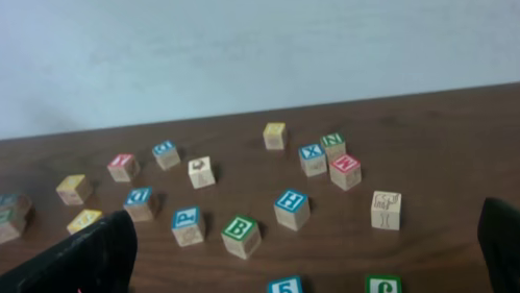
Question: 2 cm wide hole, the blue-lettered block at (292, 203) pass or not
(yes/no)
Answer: no

